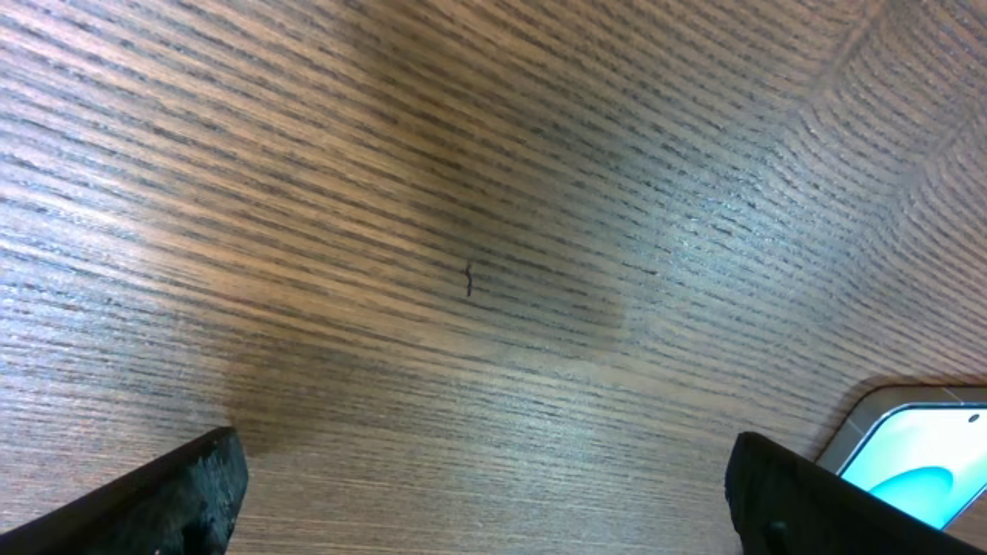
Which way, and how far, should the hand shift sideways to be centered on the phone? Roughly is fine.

5 inches to the right

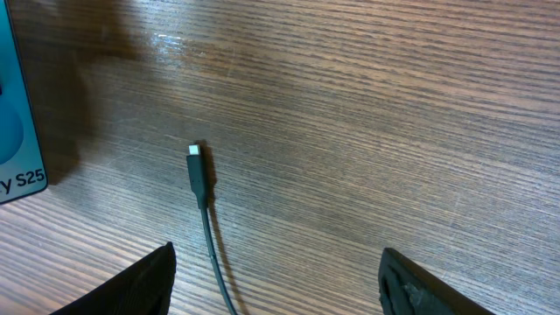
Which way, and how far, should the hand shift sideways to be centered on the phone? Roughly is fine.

7 inches to the left

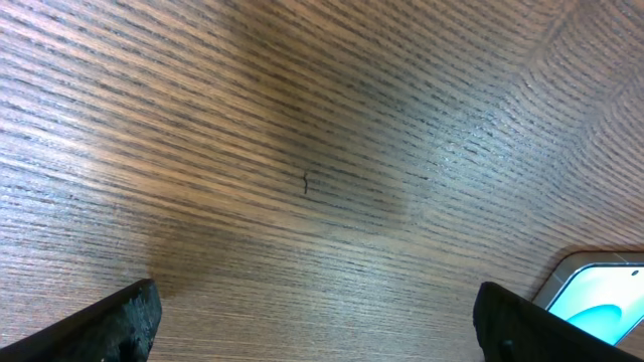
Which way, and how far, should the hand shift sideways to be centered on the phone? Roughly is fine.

5 inches to the right

